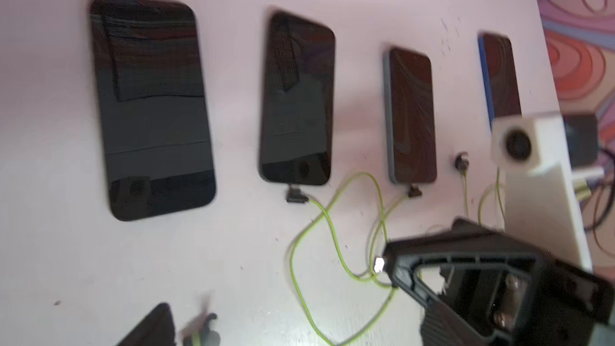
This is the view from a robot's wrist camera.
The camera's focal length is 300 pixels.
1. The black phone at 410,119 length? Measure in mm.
146 mm
